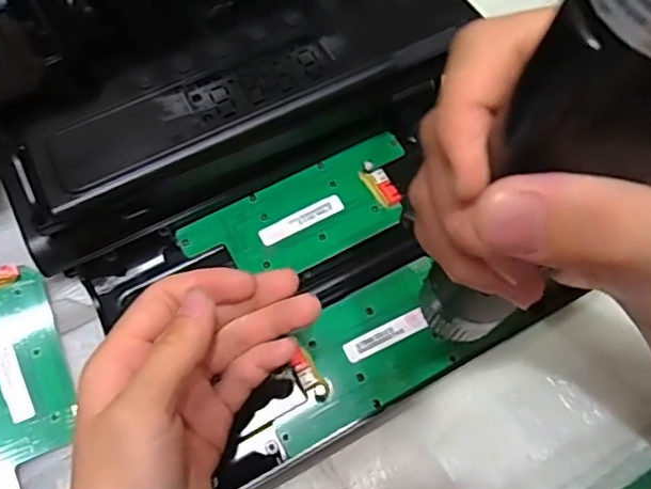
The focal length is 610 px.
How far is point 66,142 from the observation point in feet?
0.942

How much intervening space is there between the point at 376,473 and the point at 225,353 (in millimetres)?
91

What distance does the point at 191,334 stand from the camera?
23.1 cm

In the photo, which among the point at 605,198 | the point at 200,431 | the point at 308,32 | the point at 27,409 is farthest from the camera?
the point at 308,32

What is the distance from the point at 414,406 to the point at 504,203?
0.618ft

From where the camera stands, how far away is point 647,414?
12.35 inches

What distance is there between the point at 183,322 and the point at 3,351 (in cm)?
12.6

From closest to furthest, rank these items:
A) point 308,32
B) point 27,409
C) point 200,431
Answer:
point 200,431
point 27,409
point 308,32

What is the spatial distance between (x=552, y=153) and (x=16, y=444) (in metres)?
0.273

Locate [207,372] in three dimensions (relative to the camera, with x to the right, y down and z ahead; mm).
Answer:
(-53, 56, 268)

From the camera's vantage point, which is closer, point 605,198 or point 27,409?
point 605,198

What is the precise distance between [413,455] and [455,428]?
0.079 feet

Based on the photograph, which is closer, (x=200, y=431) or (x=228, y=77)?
(x=200, y=431)

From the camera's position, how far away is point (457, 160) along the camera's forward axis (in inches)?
6.09

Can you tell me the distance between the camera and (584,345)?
320 millimetres

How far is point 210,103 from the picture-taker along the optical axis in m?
0.301

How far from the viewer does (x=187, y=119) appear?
0.973 ft

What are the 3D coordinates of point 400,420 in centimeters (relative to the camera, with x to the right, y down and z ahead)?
(3.5, 8.4, 30.2)

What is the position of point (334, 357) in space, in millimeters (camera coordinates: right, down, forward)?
(3, 55, 303)

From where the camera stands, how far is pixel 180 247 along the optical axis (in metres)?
0.326

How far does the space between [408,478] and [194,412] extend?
10.6cm

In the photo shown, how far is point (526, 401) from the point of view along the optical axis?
308 mm

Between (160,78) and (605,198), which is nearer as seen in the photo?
(605,198)
